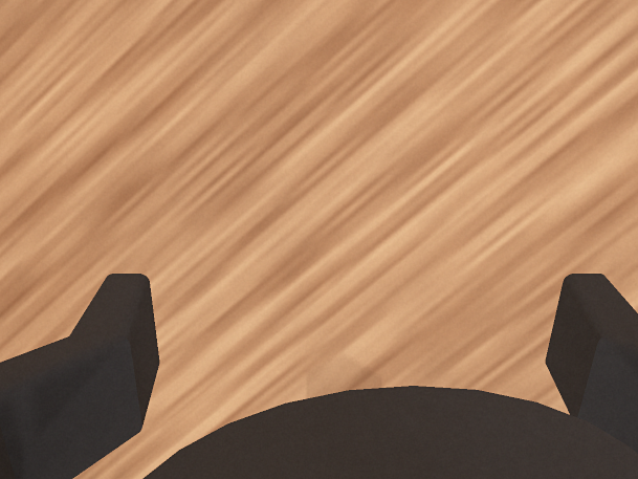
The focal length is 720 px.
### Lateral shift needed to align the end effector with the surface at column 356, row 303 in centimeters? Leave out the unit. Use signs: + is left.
-0.4

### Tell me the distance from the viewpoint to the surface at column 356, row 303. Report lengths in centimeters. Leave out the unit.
18.0

